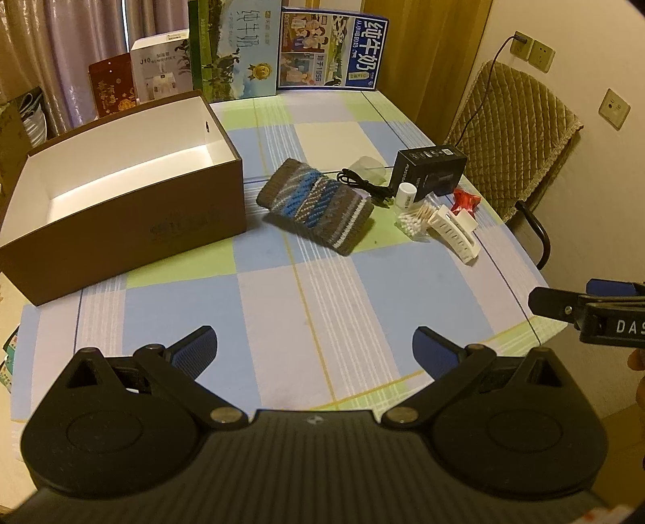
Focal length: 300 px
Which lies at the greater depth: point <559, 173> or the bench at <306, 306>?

point <559, 173>

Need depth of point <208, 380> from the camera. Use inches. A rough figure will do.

11 inches

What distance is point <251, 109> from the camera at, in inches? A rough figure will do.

24 inches

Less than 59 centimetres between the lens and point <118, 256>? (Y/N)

Y

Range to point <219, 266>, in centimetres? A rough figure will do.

35 centimetres

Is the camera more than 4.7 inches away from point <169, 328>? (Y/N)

Y

